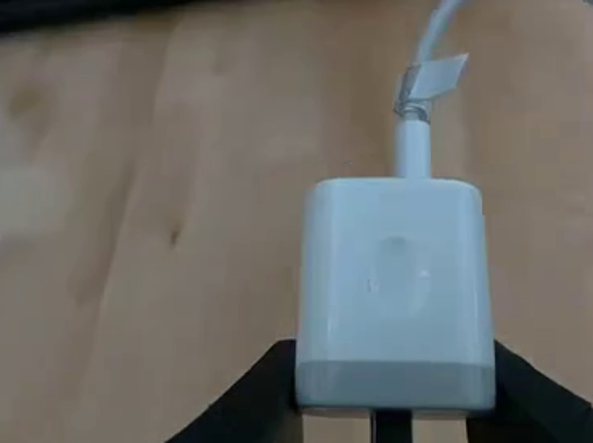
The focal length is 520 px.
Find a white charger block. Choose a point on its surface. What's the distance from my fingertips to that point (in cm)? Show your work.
Where the fingertips would meet: at (381, 362), depth ≈ 10.9 cm
White charger block: at (394, 347), depth ≈ 8.1 cm
Ahead = object depth - fingertip depth = 8.1 - 10.9 = -2.8 cm
Right of the fingertips ≈ -0.1 cm
Down from the fingertips ≈ -0.7 cm
Distance = √(ahead² + right² + down²) = √((-2.8)² + (-0.1)² + (-0.7)²) = 2.9 cm
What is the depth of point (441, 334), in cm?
8.2
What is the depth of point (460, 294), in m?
0.084
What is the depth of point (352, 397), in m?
0.080
